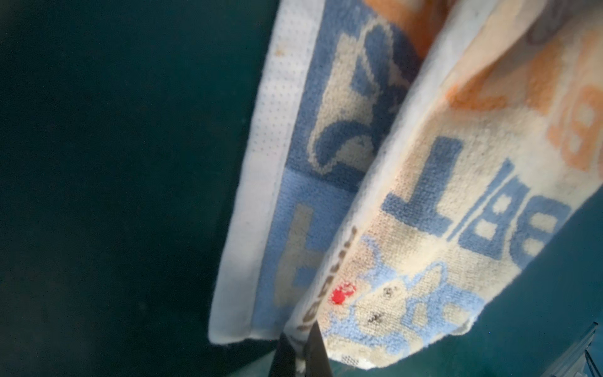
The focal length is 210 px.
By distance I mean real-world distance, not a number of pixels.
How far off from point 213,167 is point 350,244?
0.06 m

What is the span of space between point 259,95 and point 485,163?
0.09 metres

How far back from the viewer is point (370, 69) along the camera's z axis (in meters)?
0.07

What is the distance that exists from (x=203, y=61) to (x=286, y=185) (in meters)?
0.04

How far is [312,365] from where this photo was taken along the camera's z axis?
0.07 meters

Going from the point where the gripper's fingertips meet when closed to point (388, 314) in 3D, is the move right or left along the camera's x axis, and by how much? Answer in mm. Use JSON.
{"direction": "right", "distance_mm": 47}

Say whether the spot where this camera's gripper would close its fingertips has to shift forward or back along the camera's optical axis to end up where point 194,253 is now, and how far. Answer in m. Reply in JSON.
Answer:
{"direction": "back", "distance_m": 0.022}

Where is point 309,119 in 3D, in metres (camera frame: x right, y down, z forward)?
(0.004, -0.023, 0.069)

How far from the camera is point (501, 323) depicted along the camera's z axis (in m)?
0.20

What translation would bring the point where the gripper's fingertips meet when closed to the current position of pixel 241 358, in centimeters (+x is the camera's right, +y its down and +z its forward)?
(-2.4, 1.4, -0.4)

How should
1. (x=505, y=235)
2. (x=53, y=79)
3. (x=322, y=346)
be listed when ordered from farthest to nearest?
(x=505, y=235) → (x=322, y=346) → (x=53, y=79)

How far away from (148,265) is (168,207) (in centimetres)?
1.9

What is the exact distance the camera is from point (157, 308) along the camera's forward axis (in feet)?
0.23

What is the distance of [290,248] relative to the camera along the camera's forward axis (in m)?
0.08

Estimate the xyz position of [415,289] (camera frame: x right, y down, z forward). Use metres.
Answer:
(0.060, 0.045, 0.108)

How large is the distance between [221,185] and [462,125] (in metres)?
0.09

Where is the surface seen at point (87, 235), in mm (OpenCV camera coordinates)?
(-60, 11, 59)

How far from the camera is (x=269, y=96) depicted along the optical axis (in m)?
0.07

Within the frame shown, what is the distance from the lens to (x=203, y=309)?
3.07 inches

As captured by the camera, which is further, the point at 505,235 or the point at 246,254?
the point at 505,235

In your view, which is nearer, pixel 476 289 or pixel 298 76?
pixel 298 76

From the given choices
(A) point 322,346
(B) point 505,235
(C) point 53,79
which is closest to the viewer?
(C) point 53,79

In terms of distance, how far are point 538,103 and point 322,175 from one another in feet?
0.27

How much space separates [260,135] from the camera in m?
0.07

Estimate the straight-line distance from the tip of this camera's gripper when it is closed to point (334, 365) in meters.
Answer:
0.04

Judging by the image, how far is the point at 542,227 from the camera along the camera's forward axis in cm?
11.0
